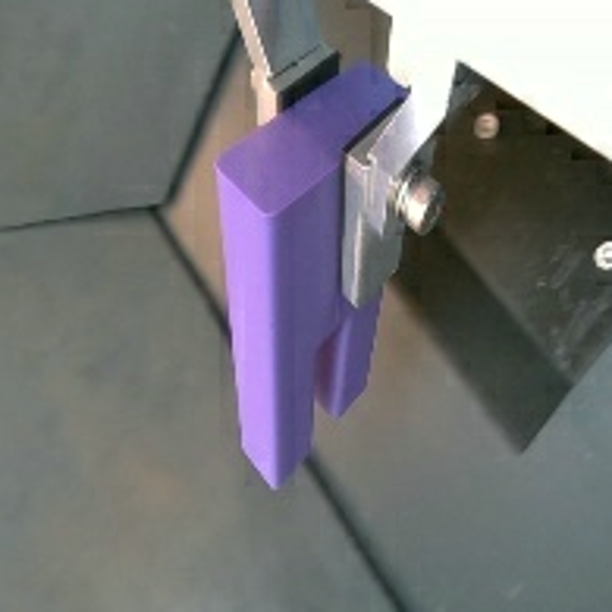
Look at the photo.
The camera is separated from the point at (218,412) by 14 in.
When the point at (73,243) and the point at (127,591) are compared by camera distance, the farther is the point at (73,243).
In camera coordinates, the point at (205,400) has a depth of 14 in.
From the lens, the point at (503,500) is about 11 in away.
